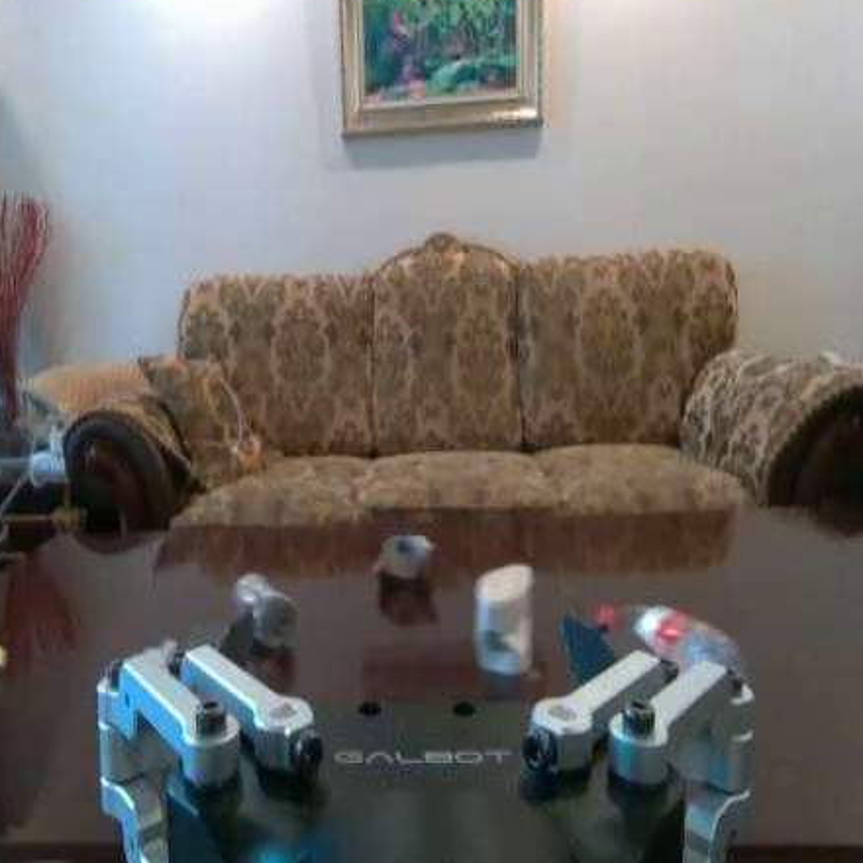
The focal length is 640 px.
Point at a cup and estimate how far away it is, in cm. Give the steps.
Location: (503, 616)
Edge pixels: (475, 619), (530, 619)
Apparent size = 530 - 475 = 55 px
Real size ≈ 6.8 cm
Depth = focal length × real size / apparent size = 640 × 6.8 / 55 = 79.1 cm
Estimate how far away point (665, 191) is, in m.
2.448
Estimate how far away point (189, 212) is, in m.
2.626
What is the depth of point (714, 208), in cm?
243.4
